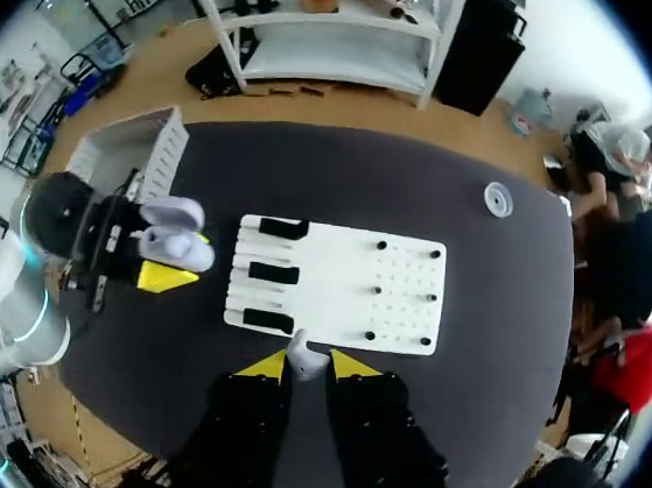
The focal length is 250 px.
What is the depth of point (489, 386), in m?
0.294
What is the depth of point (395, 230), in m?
0.337
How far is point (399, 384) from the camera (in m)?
0.078
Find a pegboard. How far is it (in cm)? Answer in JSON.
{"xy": [366, 281], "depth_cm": 32.2}
